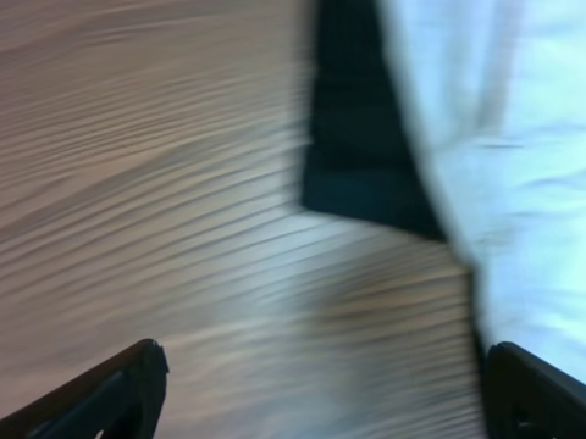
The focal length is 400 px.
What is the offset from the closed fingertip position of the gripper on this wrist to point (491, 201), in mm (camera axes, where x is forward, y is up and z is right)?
(103, 44, 96)

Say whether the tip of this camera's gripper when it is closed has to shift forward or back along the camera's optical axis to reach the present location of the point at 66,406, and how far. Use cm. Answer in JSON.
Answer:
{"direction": "back", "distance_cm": 3.0}

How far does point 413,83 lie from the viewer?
0.741 ft

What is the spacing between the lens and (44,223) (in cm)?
27.2

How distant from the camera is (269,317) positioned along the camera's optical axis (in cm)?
25.1

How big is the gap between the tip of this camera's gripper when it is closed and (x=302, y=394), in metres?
0.170

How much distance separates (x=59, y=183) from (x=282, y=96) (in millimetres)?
158

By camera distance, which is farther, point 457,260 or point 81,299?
point 81,299

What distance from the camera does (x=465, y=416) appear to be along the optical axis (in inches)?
9.15

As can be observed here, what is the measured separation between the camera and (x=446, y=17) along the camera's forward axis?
0.206 meters

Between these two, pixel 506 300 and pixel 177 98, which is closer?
pixel 506 300

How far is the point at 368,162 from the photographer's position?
0.789 feet

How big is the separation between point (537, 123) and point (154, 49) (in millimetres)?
236

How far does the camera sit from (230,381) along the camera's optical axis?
25.3cm

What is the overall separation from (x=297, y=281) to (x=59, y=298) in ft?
0.515

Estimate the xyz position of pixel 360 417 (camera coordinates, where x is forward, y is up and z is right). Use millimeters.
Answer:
(242, -123, 42)

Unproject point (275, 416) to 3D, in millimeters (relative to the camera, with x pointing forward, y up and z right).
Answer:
(249, -123, -10)

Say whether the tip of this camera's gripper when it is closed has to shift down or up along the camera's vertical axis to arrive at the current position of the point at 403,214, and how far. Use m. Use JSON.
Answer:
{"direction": "up", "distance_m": 0.038}

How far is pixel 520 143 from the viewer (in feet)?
0.624

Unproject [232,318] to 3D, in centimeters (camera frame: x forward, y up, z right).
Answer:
(25.4, -6.3, -3.7)

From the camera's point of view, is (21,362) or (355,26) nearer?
(355,26)

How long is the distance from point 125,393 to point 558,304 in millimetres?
215

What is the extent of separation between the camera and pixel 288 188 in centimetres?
25.1

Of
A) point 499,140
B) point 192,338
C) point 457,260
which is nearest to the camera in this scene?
point 499,140

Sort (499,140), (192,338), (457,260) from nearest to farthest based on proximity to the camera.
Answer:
(499,140)
(457,260)
(192,338)

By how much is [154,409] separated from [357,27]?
23.4 centimetres

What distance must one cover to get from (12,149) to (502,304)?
32.0 cm
